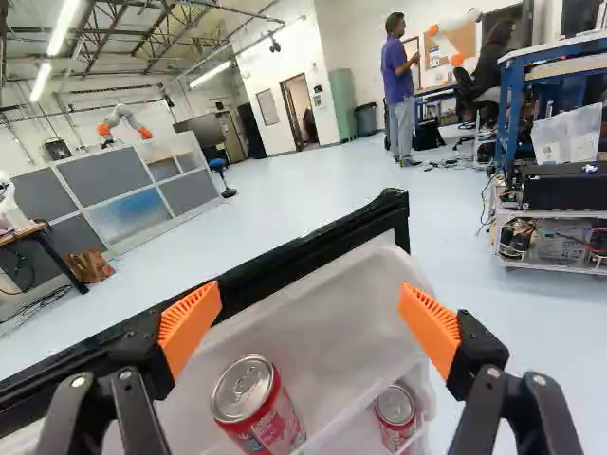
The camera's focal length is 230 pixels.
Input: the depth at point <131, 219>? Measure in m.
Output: About 3.022 m.
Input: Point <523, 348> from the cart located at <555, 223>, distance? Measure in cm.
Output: I'd say 57.9 cm.
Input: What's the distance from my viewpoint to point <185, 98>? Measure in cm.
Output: Approximately 712.5 cm.
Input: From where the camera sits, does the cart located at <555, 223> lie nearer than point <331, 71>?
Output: yes
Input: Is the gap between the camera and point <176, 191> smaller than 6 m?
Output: yes
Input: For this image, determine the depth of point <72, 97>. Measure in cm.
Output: The camera is 555.7 cm from point <72, 97>.
